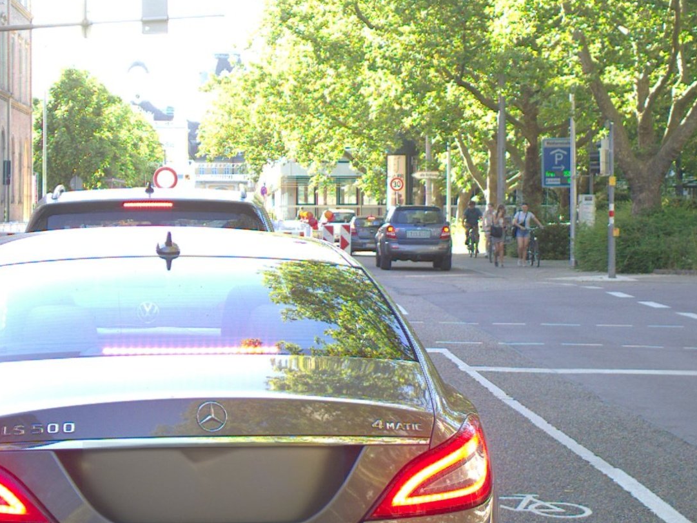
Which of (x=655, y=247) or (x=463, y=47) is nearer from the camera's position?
(x=655, y=247)

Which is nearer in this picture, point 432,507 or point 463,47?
point 432,507

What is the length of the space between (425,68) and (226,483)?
73243 mm

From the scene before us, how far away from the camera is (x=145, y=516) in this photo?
18.6 ft

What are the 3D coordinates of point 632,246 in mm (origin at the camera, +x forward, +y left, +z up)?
(50285, -6424, 331)

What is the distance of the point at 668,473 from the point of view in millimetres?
13016

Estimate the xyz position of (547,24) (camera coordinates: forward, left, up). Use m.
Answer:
(53.35, -4.78, 5.67)

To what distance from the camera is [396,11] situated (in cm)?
6812

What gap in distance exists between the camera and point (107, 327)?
20.6 feet

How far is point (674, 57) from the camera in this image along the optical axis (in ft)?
171

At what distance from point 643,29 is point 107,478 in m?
49.2

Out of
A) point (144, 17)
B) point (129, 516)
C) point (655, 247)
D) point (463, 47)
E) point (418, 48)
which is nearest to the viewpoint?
point (129, 516)

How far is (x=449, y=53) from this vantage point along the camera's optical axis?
6884cm

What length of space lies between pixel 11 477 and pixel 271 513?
68 centimetres

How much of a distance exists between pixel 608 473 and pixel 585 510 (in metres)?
1.52

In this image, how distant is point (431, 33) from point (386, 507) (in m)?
61.0

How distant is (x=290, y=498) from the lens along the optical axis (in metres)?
5.77

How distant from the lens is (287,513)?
5753 millimetres

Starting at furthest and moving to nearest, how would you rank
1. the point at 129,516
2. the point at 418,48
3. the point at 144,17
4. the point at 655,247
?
1. the point at 418,48
2. the point at 655,247
3. the point at 144,17
4. the point at 129,516

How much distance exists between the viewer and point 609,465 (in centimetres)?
1321

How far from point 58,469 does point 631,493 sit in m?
6.77

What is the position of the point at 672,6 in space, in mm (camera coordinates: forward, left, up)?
(47737, -6945, 5444)

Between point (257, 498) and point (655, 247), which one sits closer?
point (257, 498)
